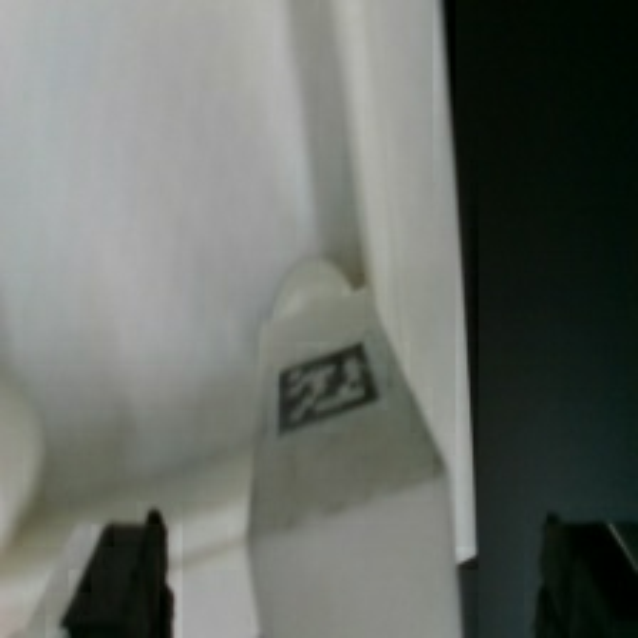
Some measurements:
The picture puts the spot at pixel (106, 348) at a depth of 157 millimeters.
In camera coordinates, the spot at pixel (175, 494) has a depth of 166 millimeters.
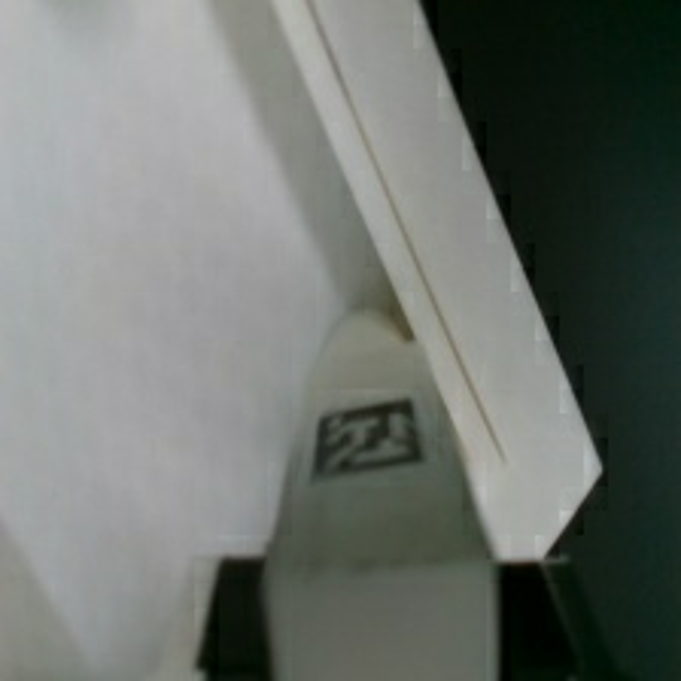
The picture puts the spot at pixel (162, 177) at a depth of 143 millimeters.
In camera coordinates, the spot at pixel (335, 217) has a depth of 147 millimeters.
